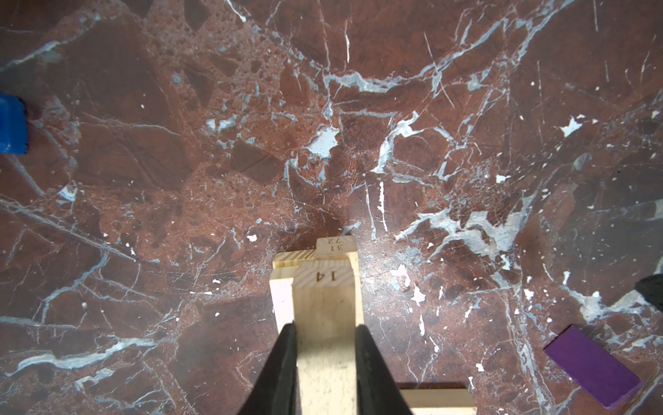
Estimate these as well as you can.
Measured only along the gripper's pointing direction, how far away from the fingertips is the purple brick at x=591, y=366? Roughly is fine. Around 0.04 meters to go.
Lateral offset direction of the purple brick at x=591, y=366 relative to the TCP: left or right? Right, no doubt.
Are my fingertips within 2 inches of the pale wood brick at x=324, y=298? Yes.
